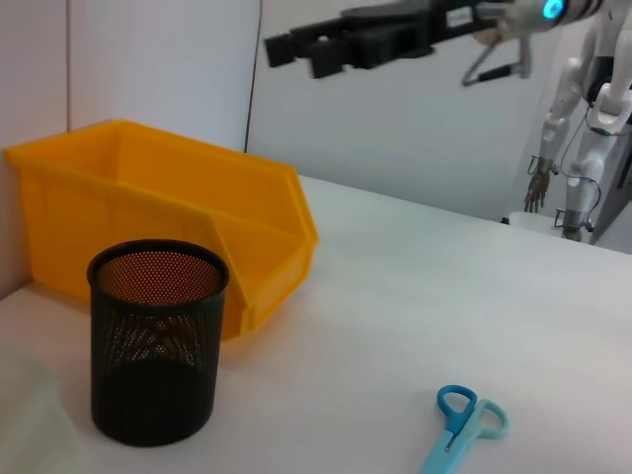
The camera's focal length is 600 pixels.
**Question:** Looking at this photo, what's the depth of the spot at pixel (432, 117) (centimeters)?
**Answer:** 83.1 centimeters

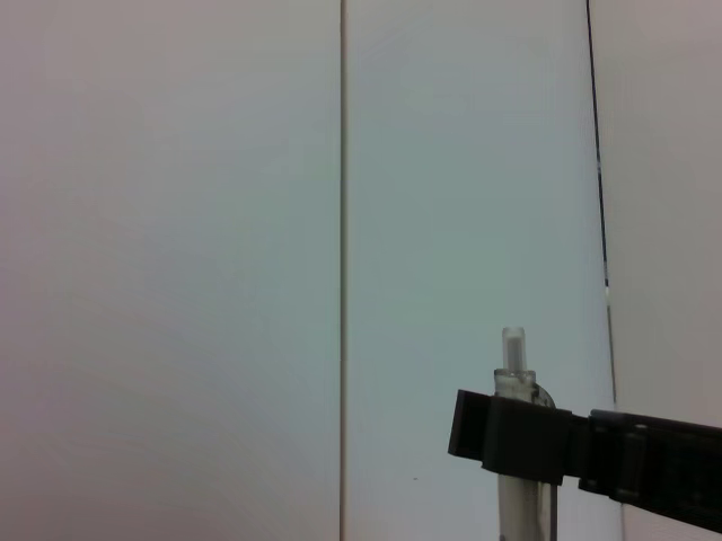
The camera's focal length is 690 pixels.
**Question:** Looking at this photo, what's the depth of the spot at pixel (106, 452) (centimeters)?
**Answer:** 38.6 centimeters

